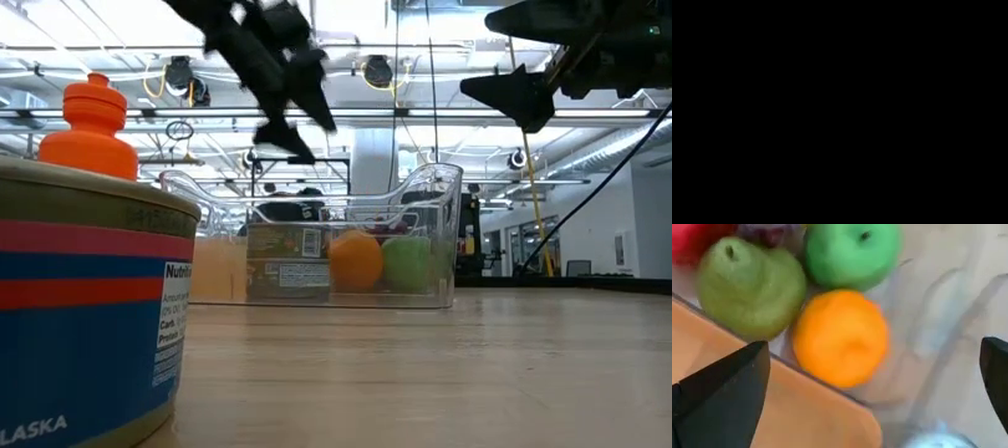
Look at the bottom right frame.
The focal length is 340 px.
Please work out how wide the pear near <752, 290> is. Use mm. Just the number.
71
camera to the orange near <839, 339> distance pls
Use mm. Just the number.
221
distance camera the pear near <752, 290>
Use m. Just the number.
0.210
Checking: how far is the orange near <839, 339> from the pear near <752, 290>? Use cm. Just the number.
6.4
